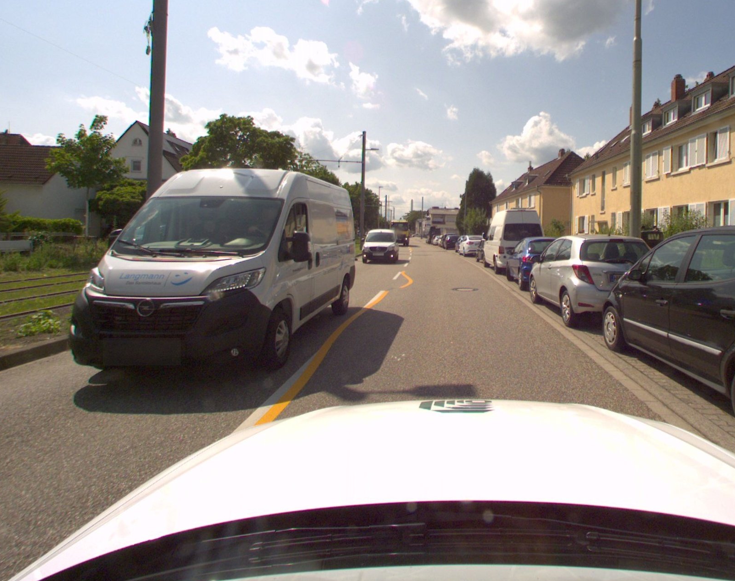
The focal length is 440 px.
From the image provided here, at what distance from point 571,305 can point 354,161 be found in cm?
3298

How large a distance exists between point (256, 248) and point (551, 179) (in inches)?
1622

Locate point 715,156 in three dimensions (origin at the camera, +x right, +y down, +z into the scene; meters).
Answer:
(14.42, -5.36, 15.71)

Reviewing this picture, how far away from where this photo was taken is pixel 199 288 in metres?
4.93

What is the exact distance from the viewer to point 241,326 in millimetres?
5262

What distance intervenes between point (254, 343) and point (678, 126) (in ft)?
72.5

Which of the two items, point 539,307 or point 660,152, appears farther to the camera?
point 660,152

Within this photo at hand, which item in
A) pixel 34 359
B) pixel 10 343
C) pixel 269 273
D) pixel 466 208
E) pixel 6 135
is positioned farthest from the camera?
pixel 466 208

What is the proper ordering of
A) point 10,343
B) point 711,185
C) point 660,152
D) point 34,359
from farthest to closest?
point 660,152, point 711,185, point 10,343, point 34,359

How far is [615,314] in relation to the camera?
5331 millimetres

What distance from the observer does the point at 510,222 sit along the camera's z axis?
15.4 m

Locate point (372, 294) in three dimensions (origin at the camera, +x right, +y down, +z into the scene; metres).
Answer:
(0.20, 0.07, 11.51)

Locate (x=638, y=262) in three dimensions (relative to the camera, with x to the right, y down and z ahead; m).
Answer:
(3.16, -0.29, 4.73)

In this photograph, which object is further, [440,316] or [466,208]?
[466,208]

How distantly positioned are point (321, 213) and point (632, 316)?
183 inches

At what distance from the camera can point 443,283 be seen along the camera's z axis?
13612mm

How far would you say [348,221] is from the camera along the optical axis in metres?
9.01

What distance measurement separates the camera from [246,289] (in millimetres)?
5306

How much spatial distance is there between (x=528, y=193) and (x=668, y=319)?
45016 millimetres

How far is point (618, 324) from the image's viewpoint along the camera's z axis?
5149 mm

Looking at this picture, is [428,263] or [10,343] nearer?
[10,343]

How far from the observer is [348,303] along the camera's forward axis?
913cm

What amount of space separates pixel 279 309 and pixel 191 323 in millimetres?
913
